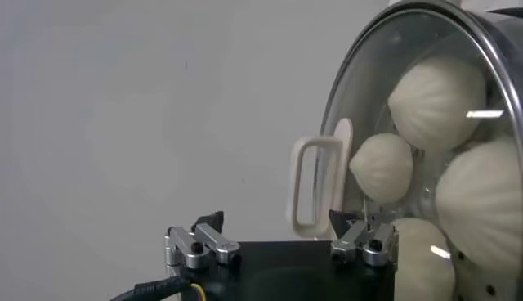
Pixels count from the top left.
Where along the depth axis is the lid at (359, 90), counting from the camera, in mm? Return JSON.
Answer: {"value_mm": 300}
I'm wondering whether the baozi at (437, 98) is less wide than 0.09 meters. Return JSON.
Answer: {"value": true}
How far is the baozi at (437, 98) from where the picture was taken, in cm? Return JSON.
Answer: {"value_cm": 20.2}
